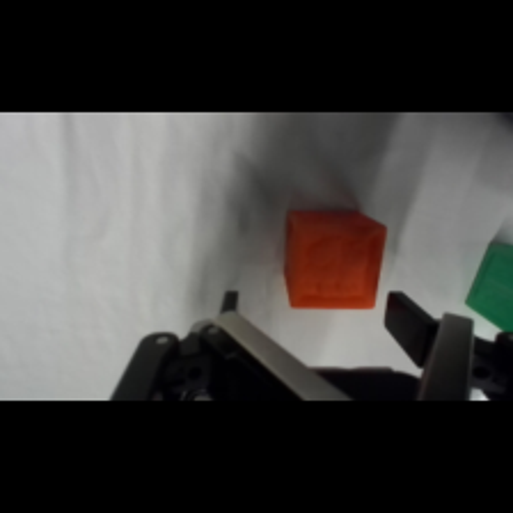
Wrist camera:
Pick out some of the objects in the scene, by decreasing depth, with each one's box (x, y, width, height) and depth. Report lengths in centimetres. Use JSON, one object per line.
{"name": "green cube", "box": [467, 243, 46, 89], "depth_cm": 21.1}
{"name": "red cube", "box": [284, 211, 103, 98], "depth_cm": 17.2}

